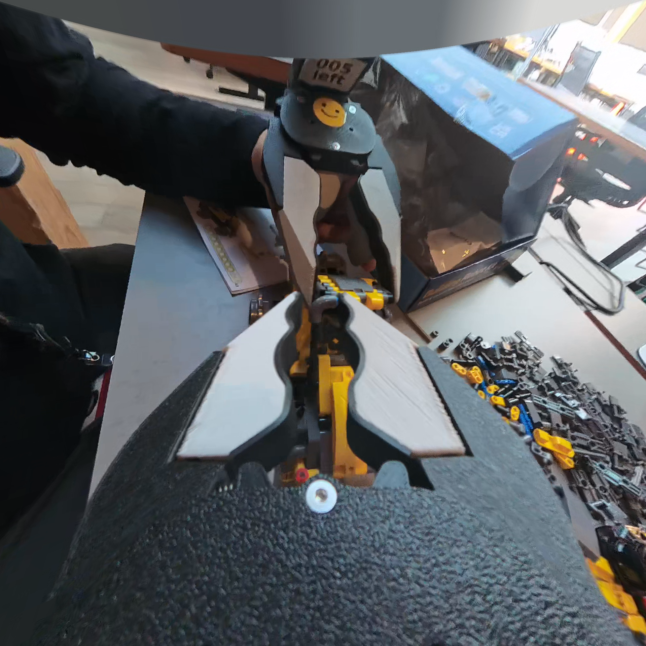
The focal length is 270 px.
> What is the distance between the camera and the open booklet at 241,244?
Close to 12.1 in.
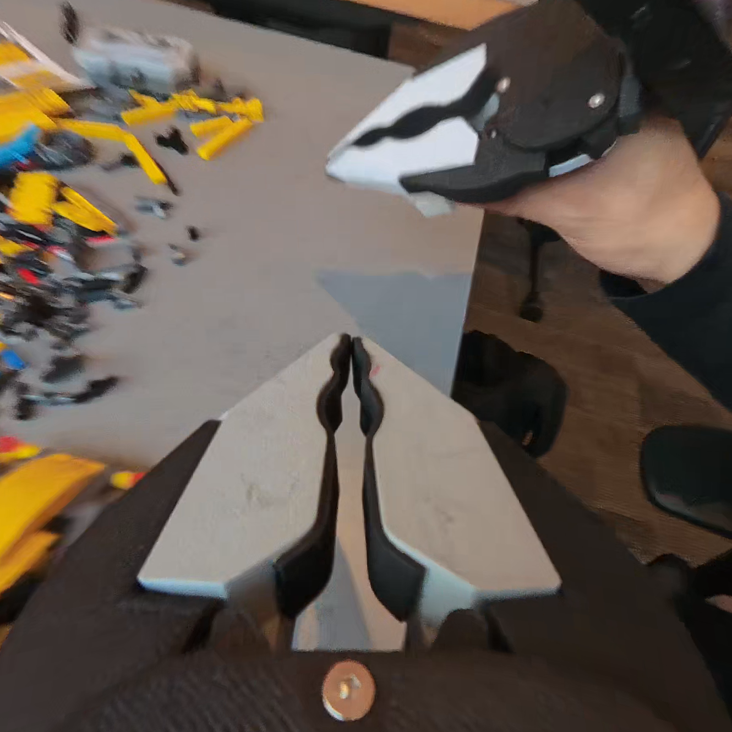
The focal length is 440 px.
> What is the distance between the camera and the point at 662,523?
Close to 39.5 in.
